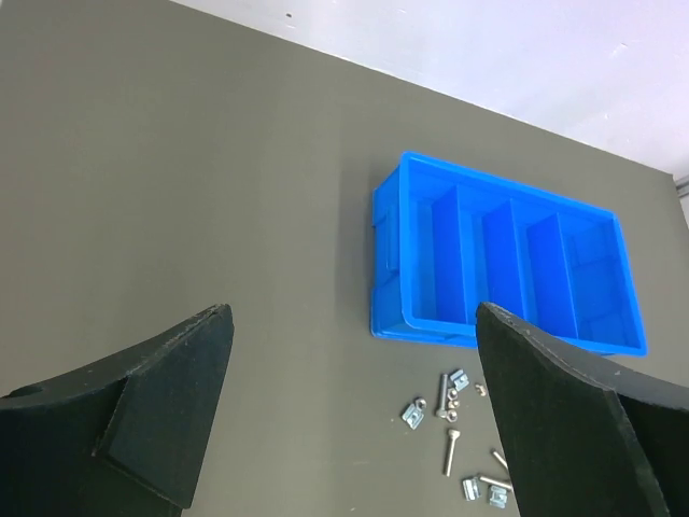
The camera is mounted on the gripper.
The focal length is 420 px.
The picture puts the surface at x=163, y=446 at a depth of 9.7 cm.
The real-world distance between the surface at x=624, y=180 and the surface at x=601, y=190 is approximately 8.3 cm.
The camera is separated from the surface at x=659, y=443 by 5.9 cm.
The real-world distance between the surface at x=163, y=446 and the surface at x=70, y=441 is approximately 3.4 cm.
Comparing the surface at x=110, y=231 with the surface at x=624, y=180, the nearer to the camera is the surface at x=110, y=231.
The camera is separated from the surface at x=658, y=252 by 73.8 cm.
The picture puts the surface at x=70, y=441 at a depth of 6.6 cm.
